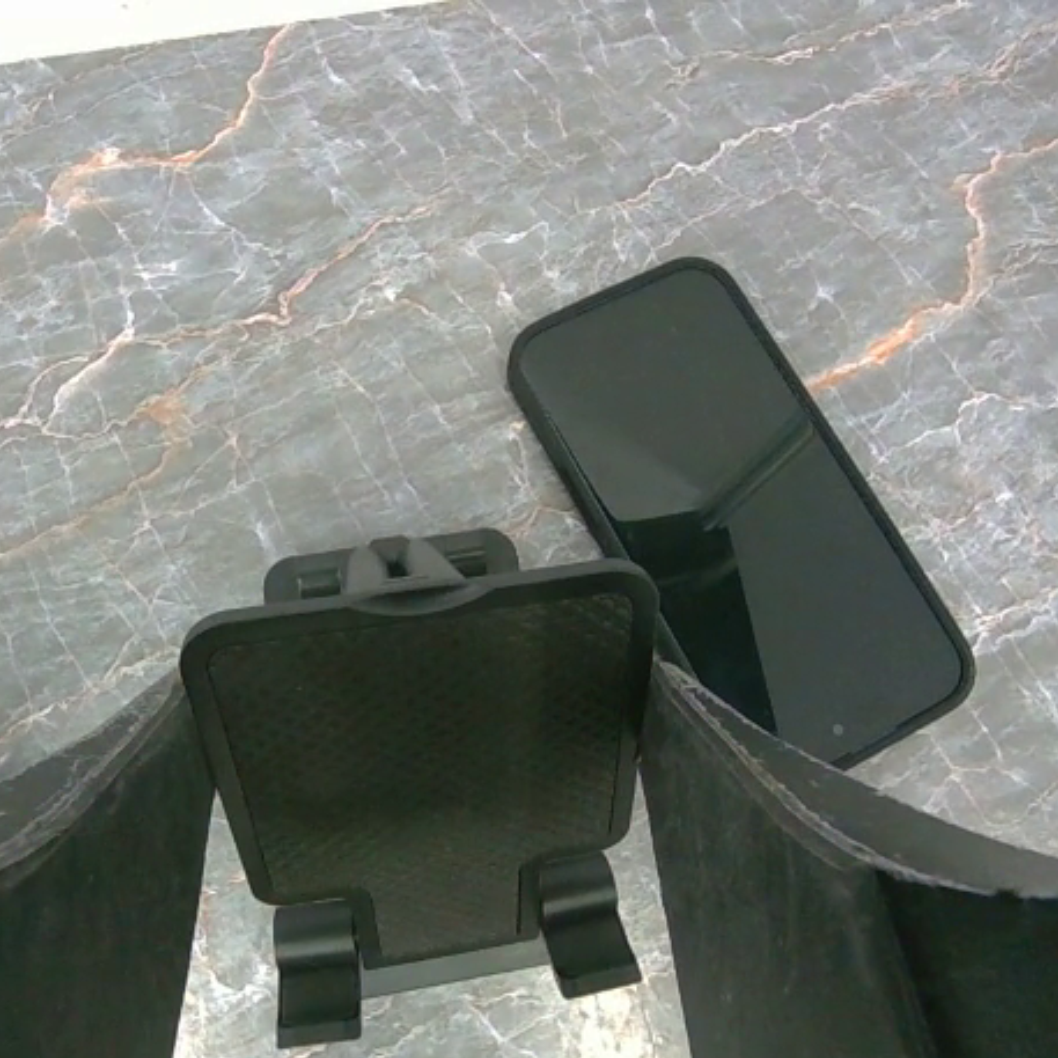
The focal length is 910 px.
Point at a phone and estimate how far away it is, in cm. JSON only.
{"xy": [693, 450], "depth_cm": 25.8}
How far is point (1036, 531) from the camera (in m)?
0.265
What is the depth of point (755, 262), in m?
0.287
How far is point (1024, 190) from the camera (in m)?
0.295
